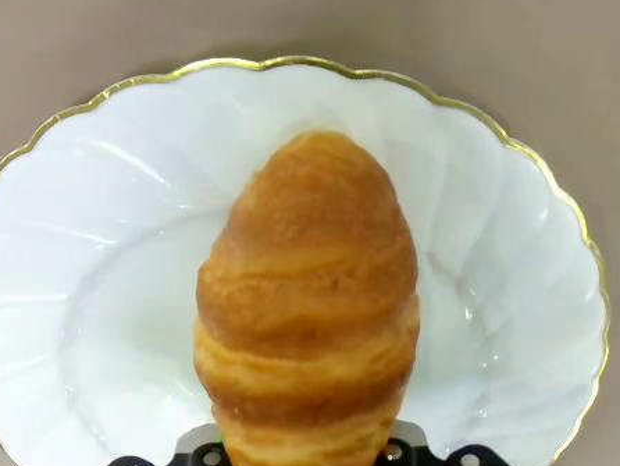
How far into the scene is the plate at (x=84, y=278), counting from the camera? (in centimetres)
Maybe 12.9 centimetres.
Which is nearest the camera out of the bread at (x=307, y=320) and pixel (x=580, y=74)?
Should be the bread at (x=307, y=320).
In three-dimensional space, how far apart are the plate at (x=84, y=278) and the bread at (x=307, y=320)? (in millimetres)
Best guess: 73 millimetres.
